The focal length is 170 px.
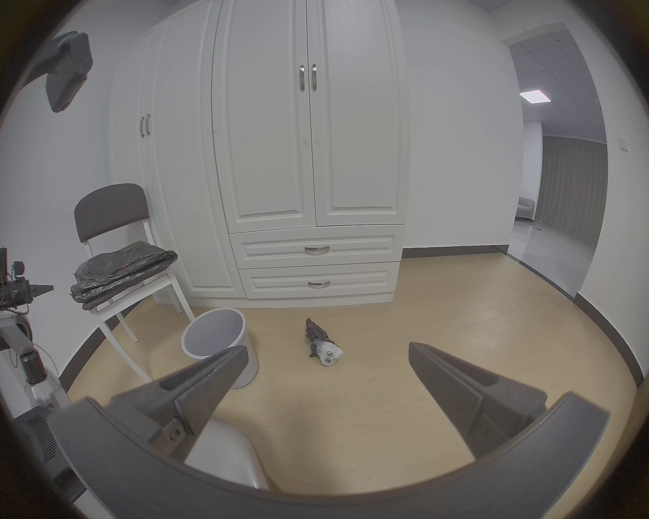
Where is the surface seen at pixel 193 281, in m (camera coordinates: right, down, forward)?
(-0.738, 0.120, 0.843)

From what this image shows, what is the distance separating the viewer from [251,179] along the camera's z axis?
2.079 feet

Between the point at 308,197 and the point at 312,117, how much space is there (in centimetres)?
31.3

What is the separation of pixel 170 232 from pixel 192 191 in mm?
271

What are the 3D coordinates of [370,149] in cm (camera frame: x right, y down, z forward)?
(17.8, -42.8, 59.4)

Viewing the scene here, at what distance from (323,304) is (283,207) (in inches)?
21.15

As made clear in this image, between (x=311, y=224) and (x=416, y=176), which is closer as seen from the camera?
(x=311, y=224)

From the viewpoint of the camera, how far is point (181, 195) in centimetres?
63.4

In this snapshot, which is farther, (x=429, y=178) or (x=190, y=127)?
(x=429, y=178)

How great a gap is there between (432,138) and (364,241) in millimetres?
1037

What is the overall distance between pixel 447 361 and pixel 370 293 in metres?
0.863

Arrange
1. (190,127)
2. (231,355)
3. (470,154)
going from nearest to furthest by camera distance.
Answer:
(231,355) < (190,127) < (470,154)

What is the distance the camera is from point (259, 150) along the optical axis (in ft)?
1.916

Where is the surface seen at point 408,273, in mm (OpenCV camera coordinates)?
(608, 94, 1199)

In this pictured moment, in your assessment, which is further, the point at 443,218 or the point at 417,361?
the point at 443,218

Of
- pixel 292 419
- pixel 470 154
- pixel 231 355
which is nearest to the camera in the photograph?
pixel 231 355

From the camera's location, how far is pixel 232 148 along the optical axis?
0.571m

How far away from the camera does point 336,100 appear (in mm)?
508

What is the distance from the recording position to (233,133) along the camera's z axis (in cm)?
54.5

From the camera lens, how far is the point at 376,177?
0.642 m

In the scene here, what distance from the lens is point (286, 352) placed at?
679 millimetres

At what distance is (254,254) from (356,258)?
0.470 m

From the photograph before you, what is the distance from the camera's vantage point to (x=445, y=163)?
3.493 feet
